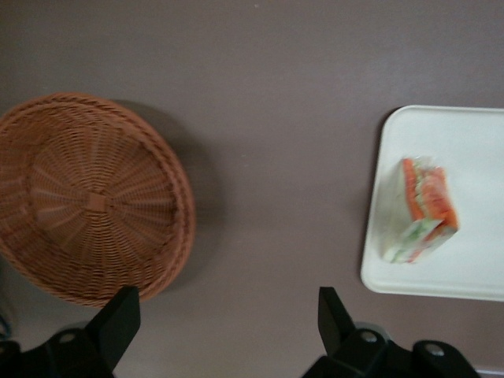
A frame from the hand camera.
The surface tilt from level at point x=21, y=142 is 60 deg.
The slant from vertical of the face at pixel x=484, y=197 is 90 deg.
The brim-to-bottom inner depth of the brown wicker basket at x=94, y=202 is 0.045 metres.
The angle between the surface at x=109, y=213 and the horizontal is 1 deg.
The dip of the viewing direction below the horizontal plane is 75 deg.
